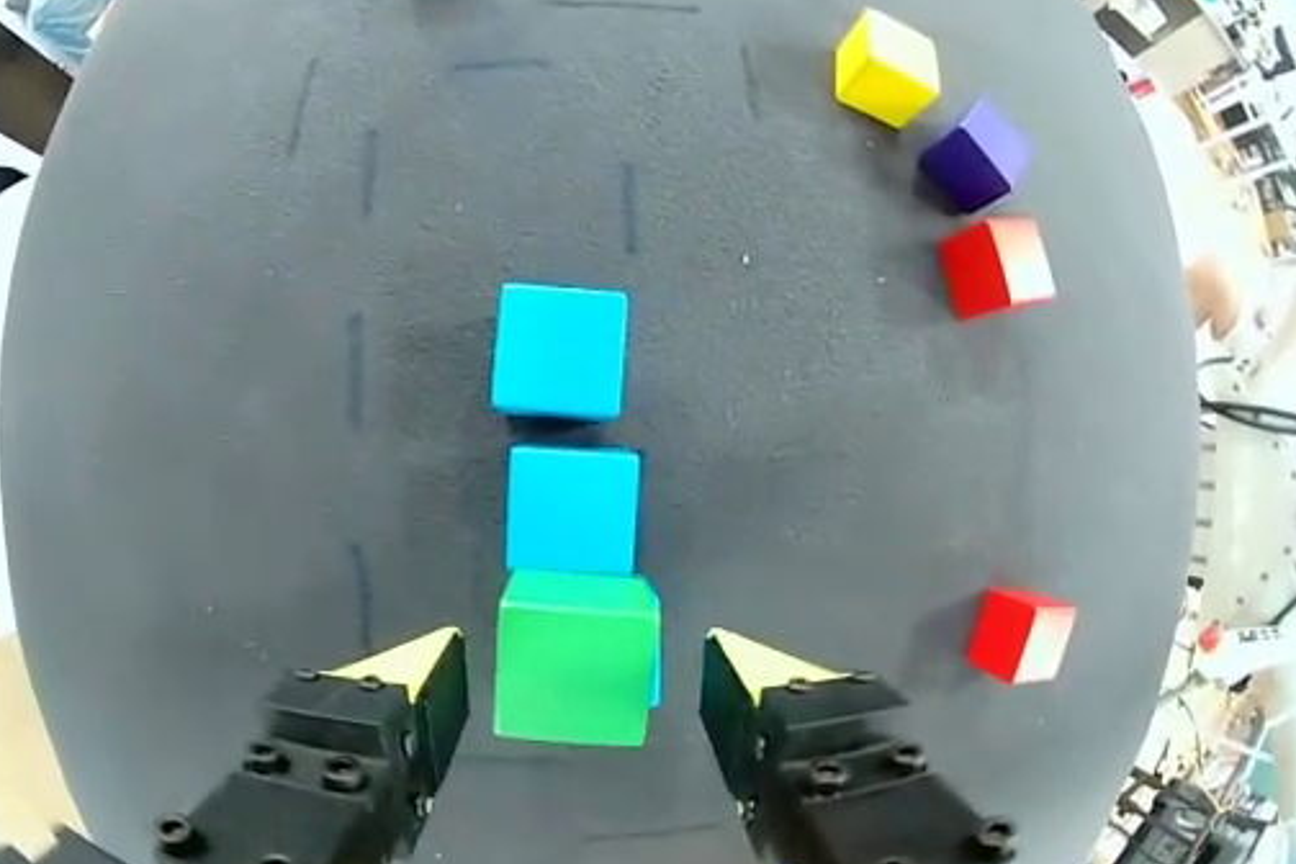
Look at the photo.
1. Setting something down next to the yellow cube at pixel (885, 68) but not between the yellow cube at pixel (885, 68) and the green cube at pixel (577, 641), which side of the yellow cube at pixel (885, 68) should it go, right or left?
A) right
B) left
A) right
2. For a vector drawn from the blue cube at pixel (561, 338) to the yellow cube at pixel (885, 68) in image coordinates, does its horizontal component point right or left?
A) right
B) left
A) right
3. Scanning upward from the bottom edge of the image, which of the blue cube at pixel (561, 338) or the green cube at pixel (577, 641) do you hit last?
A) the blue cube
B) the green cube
A) the blue cube
